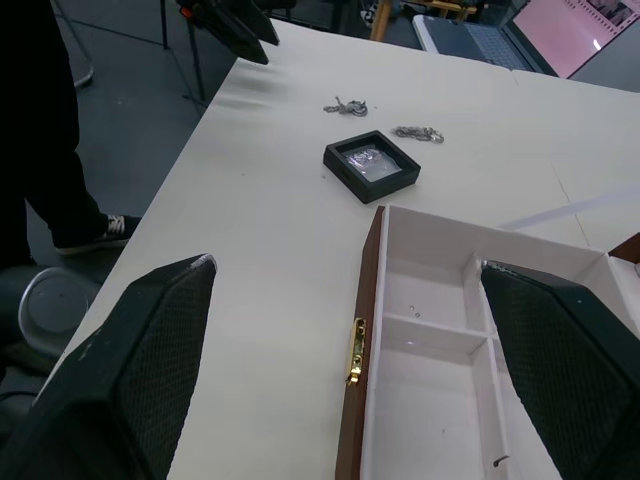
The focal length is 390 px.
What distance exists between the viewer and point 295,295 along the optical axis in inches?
11.32

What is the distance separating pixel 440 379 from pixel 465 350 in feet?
0.088

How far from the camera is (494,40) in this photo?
3.361ft

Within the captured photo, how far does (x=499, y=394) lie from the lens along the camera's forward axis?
0.758ft

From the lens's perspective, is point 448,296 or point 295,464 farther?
point 448,296

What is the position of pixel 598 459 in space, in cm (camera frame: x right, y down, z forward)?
(4.6, 3.6, 6.4)

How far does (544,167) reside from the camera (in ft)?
1.469

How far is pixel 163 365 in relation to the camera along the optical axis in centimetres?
6.9

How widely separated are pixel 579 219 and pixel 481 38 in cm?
82.6

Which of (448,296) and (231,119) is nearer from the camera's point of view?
(448,296)

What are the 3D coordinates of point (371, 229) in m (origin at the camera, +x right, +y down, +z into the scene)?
(0.040, -0.008, 0.297)

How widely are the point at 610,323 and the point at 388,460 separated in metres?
0.187

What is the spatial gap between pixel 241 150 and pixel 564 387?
0.358 m

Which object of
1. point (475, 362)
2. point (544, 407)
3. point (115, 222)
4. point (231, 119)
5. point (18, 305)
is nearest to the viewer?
point (544, 407)

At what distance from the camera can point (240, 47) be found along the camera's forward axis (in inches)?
16.77

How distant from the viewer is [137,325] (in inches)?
2.53

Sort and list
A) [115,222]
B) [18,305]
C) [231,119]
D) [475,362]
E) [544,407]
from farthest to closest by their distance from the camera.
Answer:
[115,222] > [231,119] > [18,305] > [475,362] > [544,407]

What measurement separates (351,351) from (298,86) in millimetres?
369

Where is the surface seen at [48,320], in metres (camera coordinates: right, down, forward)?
(-0.249, 0.073, 0.357)

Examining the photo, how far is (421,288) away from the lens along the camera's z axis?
11.71 inches

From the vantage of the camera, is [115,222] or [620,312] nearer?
[620,312]

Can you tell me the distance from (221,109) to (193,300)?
383 mm

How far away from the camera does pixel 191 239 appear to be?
1.013 ft
